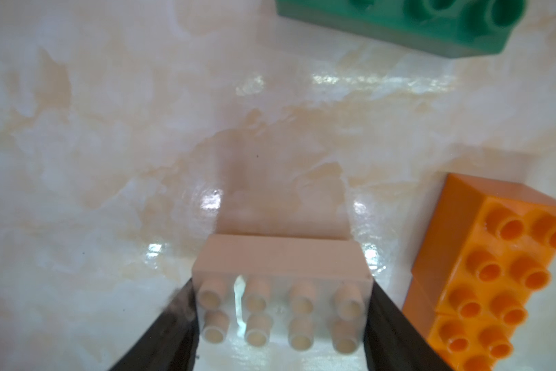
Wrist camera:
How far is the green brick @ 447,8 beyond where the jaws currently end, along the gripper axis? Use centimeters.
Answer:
0.8
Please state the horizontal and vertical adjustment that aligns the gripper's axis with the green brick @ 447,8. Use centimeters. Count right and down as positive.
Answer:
[4.4, -9.4]
